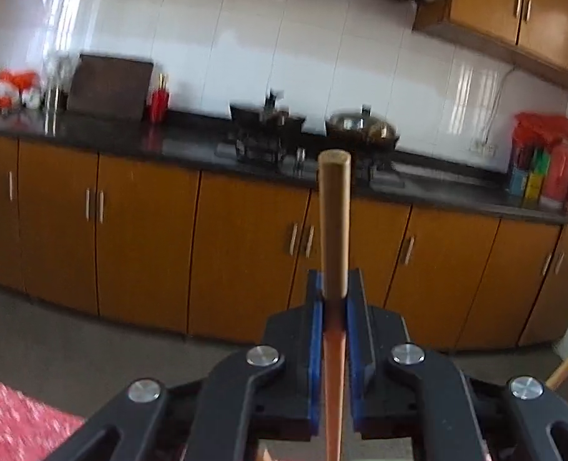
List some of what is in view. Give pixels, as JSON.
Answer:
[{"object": "dark counter", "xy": [186, 140]}]

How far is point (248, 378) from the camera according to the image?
0.245ft

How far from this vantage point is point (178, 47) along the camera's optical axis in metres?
1.622

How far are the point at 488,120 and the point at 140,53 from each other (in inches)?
72.68

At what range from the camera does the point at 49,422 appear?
1.169 feet

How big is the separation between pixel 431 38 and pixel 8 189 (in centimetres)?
205.9

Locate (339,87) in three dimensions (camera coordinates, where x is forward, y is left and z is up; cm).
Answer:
(172.0, -25.4, 67.9)

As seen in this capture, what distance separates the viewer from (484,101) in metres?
1.773

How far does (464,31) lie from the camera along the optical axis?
1.368 m

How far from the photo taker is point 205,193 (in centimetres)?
128.6

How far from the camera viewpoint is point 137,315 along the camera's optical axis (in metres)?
1.452

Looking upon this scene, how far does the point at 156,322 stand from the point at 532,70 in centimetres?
221.0

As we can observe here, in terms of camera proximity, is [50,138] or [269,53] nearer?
[50,138]

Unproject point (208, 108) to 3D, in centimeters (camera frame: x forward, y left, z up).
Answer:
(172.3, 36.8, 56.5)

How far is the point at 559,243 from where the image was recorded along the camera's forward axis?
1437 mm

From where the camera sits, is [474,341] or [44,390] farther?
[474,341]

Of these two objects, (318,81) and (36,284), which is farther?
(318,81)

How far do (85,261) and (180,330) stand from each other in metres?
0.463
